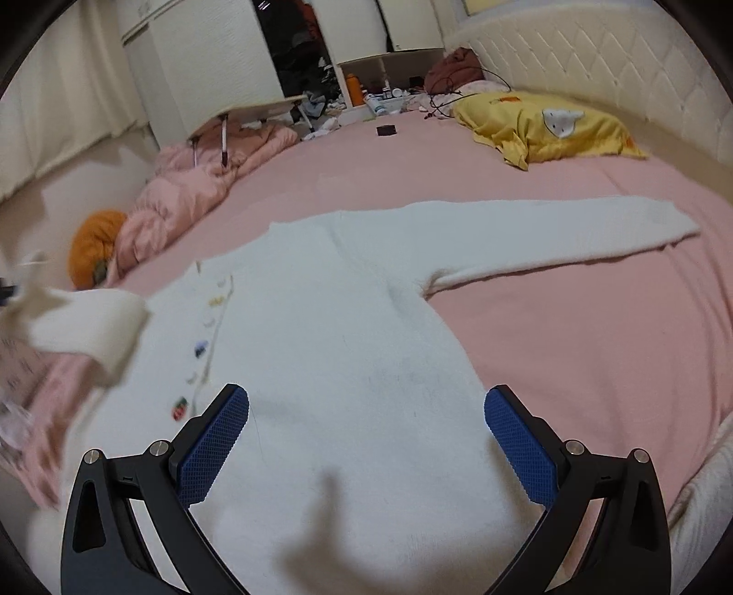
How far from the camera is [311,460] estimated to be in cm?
15.9

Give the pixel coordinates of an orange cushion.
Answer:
(93, 244)

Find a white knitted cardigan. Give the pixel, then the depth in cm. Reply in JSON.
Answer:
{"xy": [347, 347], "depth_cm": 22.0}

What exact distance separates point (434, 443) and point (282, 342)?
6.16 inches

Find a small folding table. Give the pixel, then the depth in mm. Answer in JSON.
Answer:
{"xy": [257, 109], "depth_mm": 987}

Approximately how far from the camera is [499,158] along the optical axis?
47.4 cm

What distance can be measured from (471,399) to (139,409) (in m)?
0.33

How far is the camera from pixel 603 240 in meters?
0.23

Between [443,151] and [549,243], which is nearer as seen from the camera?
[549,243]

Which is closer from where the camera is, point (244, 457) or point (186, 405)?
point (244, 457)

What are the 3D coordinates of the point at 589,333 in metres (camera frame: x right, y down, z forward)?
(0.176, 0.021, 0.168)

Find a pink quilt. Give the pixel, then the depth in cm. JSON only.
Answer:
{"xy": [192, 187], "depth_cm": 68.2}

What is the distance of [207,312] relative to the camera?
1.037 feet

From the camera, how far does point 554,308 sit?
7.74 inches

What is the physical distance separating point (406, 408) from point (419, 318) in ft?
0.23

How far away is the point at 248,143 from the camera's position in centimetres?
102.1

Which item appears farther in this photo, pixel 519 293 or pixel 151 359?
pixel 151 359

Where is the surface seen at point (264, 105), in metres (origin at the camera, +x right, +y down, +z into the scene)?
(-0.449, -0.902, 0.965)

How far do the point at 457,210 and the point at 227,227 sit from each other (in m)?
0.49

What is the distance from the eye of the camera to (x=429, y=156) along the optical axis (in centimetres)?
55.8

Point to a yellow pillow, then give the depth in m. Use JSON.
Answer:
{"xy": [544, 125], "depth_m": 0.382}

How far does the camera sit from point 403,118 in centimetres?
109.4

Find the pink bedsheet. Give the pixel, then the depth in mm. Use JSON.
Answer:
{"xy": [572, 347], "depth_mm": 166}
